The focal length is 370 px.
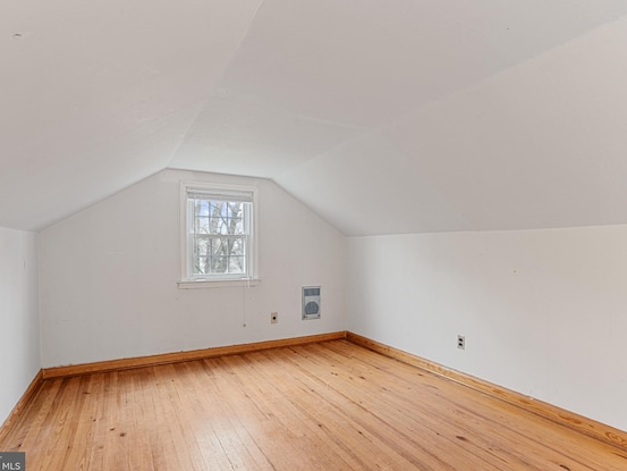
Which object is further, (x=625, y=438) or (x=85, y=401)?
(x=85, y=401)

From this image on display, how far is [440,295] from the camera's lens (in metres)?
3.47

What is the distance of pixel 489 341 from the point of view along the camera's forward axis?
302 cm

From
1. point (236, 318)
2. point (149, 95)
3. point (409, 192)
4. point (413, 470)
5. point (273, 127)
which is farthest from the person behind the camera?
point (236, 318)

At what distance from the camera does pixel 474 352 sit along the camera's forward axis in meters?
3.14

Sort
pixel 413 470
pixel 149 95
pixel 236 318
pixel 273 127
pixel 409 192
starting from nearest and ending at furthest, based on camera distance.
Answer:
1. pixel 149 95
2. pixel 413 470
3. pixel 273 127
4. pixel 409 192
5. pixel 236 318

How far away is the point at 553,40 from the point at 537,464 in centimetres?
209

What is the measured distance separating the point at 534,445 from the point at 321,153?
2520mm

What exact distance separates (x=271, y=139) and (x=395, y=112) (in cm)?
102

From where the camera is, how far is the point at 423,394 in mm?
2966

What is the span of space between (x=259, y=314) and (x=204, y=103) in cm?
275

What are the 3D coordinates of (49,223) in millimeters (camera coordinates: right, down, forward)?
(-2304, -109, 3169)

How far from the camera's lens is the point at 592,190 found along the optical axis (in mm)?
2086

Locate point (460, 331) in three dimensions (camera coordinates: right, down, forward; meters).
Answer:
(1.30, 0.85, 3.26)

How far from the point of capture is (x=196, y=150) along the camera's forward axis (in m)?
3.13

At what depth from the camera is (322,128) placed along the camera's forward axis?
2589mm

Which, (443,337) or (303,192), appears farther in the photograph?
(303,192)

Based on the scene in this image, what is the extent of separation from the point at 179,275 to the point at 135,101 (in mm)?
2626

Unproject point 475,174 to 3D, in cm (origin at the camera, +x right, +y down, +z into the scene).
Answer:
(108, -41, 246)

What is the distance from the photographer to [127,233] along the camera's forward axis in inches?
145

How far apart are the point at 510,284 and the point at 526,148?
49.0 inches

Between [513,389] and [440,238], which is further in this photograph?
[440,238]

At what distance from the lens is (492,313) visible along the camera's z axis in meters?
3.00
